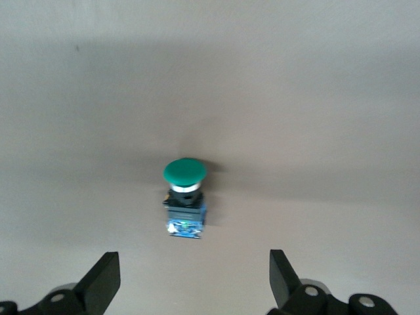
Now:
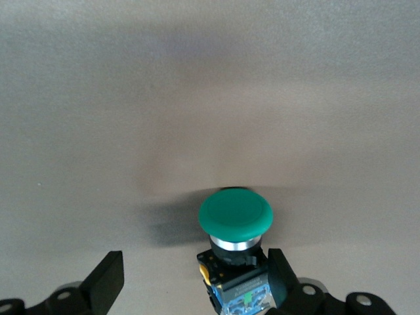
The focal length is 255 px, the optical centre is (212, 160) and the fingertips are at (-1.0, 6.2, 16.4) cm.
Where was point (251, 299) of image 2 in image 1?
[186, 227]
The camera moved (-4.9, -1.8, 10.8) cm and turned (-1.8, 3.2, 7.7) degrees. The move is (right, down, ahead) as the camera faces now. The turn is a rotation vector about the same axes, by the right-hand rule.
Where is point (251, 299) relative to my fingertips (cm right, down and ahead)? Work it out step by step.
Same point in image 1: (186, 227)
Lens distortion: small
With the camera's turn undone = (186, 227) rotated by (1.8, -3.2, -7.7) degrees = (181, 223)
Parallax in y = 223 - 299 = -76 px
Pixels from centre = 223 - 160 = 63 px
Depth = (focal length · move down - pixels from centre · move ahead) / parallax = (255 · (-1.8) - 63 · 10.8) / (-76) = (-459 - 680.4) / (-76) = -1139.4 / (-76) = 15.0 cm
Right of the camera ≈ 2.4 cm
Down from the camera ≈ 8.3 cm
From the fingertips = (right, down, depth) - fingertips = (2.4, 8.3, 15.0) - (-1.0, 6.2, 16.4) = (3.4, 2.1, -1.4) cm
Between the fingers? no
